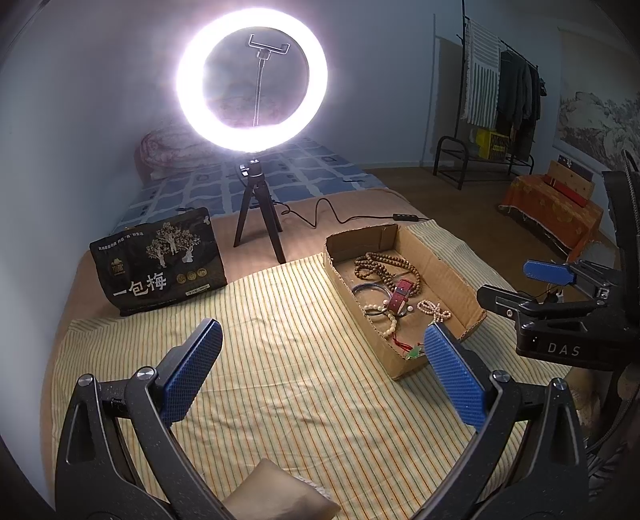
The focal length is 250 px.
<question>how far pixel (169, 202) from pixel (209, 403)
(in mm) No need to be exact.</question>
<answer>My estimate is 746 mm.</answer>
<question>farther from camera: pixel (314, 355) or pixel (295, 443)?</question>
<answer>The more distant is pixel (314, 355).</answer>
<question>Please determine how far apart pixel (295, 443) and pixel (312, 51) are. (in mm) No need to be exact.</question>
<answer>~578 mm</answer>
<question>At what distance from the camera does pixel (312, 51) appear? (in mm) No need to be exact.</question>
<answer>323 mm.</answer>
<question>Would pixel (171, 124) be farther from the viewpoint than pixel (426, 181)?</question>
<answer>no</answer>
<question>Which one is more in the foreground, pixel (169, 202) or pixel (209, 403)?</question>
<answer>Should be pixel (209, 403).</answer>
